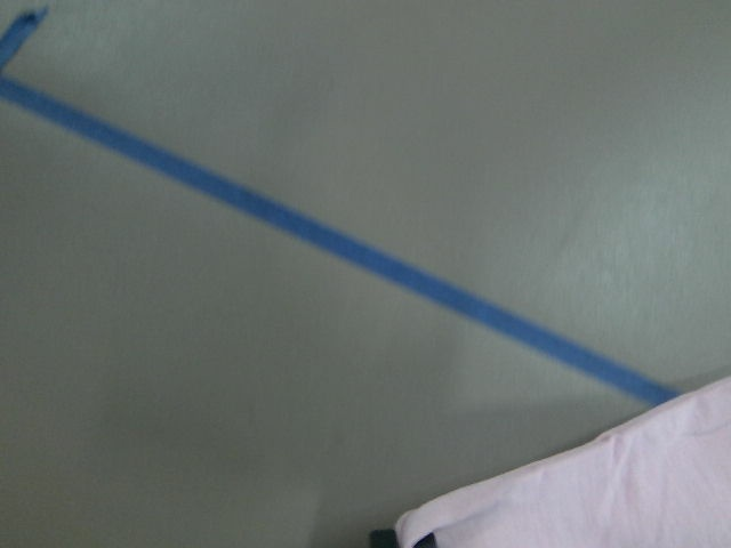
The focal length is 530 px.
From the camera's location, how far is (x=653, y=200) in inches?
9.21

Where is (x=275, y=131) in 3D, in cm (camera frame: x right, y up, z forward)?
(-3.9, 6.3, 23.1)

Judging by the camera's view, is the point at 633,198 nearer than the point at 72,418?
No

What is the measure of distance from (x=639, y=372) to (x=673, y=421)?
2.2 cm

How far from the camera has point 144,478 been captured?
0.615 feet

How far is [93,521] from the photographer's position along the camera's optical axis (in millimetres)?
182

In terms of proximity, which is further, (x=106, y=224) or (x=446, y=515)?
(x=106, y=224)

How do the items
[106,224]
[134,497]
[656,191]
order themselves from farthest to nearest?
[656,191]
[106,224]
[134,497]

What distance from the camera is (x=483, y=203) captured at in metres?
0.23

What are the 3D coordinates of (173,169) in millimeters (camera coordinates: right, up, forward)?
(-81, 45, 223)

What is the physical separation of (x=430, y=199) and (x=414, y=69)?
6.6 cm

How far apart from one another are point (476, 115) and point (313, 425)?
15.3cm

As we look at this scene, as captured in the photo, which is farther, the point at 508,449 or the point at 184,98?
the point at 184,98

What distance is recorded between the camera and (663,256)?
0.741ft

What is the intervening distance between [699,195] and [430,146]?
12.3 centimetres

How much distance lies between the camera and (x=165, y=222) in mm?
216

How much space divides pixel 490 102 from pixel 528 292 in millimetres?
92

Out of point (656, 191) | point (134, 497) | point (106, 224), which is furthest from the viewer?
point (656, 191)

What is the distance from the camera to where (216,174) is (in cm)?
22.3

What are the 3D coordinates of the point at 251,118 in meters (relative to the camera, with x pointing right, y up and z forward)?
(-0.050, 0.070, 0.232)

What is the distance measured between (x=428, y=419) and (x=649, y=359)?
0.306ft

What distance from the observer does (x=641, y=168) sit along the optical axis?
0.784ft

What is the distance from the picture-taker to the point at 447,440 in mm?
199
